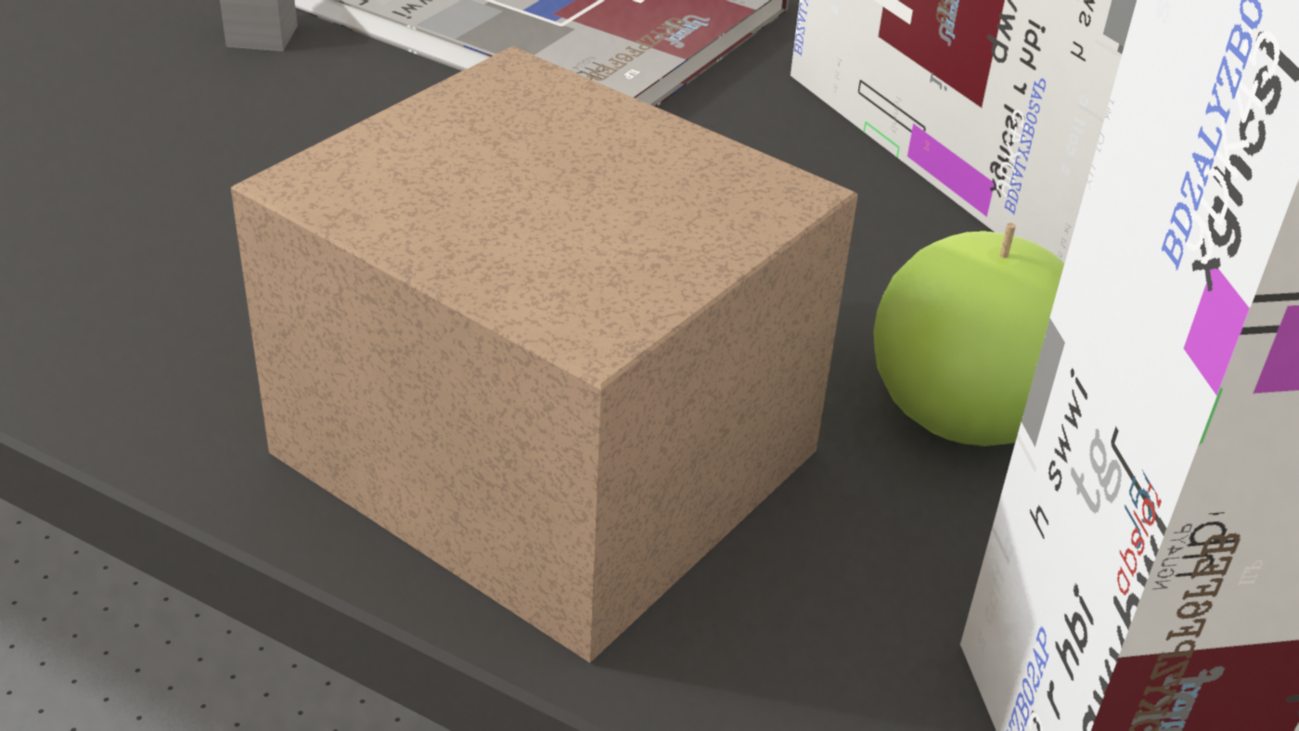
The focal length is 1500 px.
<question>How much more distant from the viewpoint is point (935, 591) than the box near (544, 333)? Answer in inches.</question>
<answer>2.7</answer>
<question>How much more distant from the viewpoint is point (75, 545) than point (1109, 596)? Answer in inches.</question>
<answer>38.8</answer>
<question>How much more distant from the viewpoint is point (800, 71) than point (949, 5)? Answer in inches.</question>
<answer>3.6</answer>
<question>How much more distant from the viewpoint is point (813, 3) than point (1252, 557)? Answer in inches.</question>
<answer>12.0</answer>
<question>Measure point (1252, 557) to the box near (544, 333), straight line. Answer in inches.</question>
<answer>5.9</answer>
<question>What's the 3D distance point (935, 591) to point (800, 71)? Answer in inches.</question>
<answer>10.9</answer>
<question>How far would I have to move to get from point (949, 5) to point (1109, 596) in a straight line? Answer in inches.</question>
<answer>11.0</answer>
